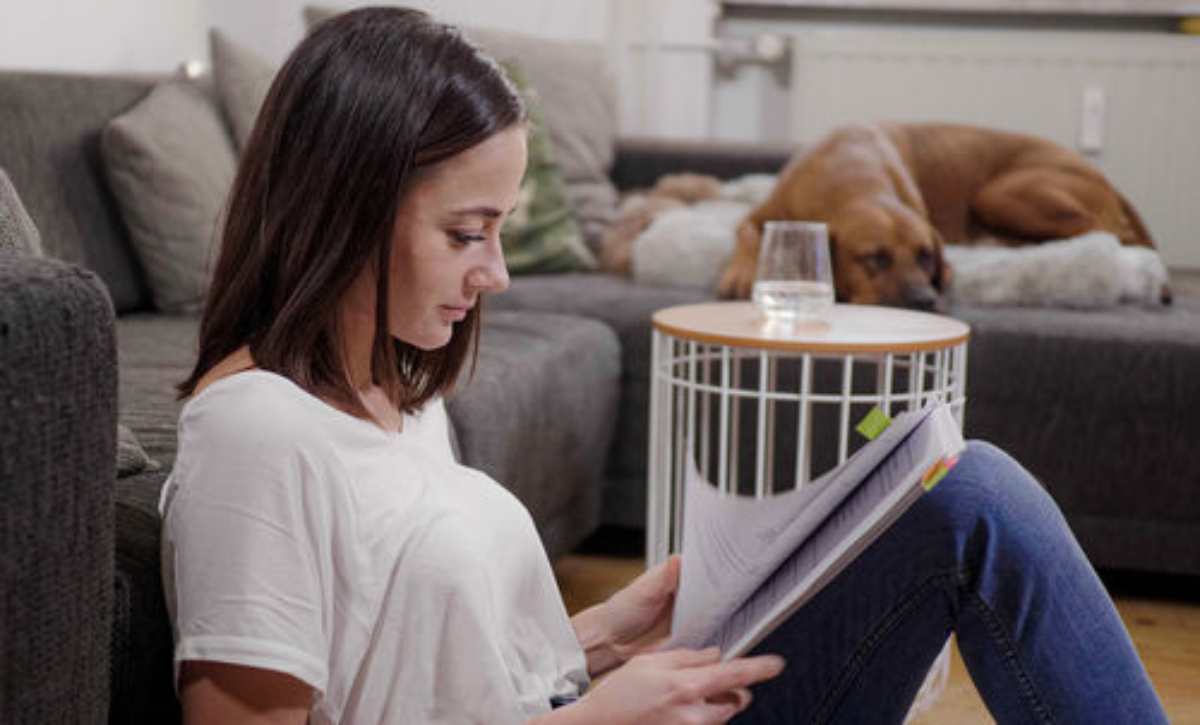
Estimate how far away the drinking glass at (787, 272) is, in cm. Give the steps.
Opposite edges: (792, 221), (792, 322)
True span ≈ 12.8 cm
Apparent span = 322 - 221 = 101 px
Focal length ≈ 1410 px
Depth = focal length · true span / apparent span = 1410 · 12.8 / 101 = 178.7 cm
